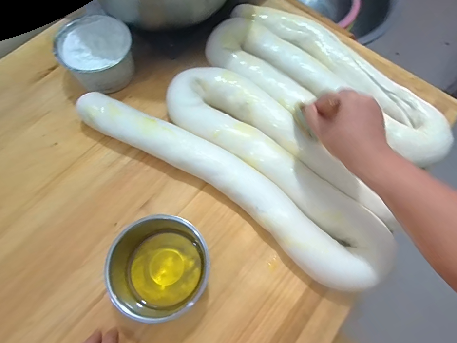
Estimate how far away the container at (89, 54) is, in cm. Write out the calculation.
Endpoints: (54, 54), (132, 54)
Real span ≈ 15.0 cm
Apparent span = 132 − 54 = 78 px
Focal length ≈ 280 px
Distance from the camera = focal length × real span ÷ apparent span = 280 × 15.0 ÷ 78 = 53.8 cm
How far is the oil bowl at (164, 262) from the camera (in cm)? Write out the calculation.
Endpoints: (157, 215), (157, 323)
Real span ≈ 15.8 cm
Apparent span = 323 − 215 = 108 px
Distance from the camera = focal length × real span ÷ apparent span = 280 × 15.8 ÷ 108 = 41.0 cm
